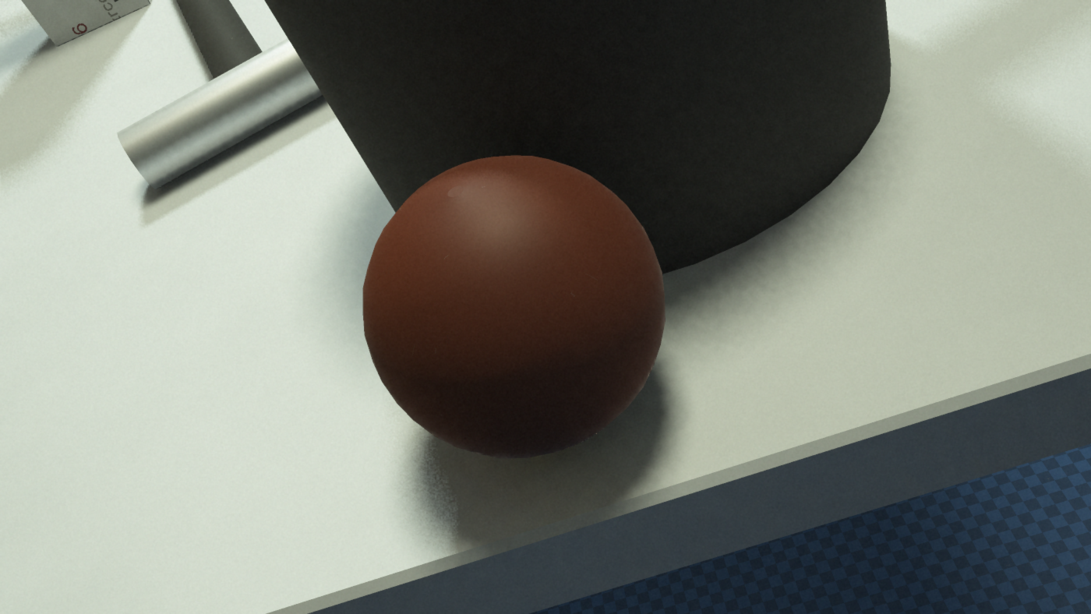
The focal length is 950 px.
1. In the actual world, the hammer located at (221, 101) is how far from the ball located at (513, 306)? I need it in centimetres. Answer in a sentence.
As the crow flies, the hammer located at (221, 101) to the ball located at (513, 306) is 25.5 cm.
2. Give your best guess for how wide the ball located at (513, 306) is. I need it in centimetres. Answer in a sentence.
A gripper closing on the ball located at (513, 306) needs an opening of about 6.2 cm.
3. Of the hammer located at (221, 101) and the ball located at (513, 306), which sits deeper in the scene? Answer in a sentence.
Between the hammer located at (221, 101) and the ball located at (513, 306), the object deeper in the scene is the hammer.
